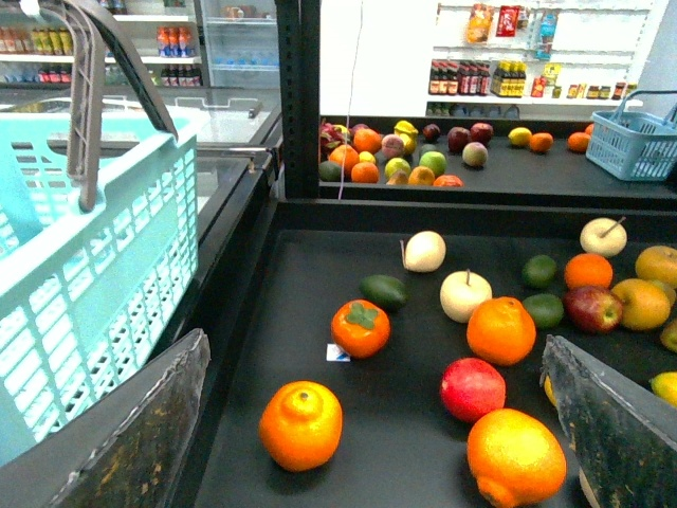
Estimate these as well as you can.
### How far do I need to slide sideways to line up with the teal basket at pixel (94,264)?
0.163 m left

### Quick check: fingertips to the teal basket at pixel (94,264), along the approach axis, how far?
roughly 0.152 m

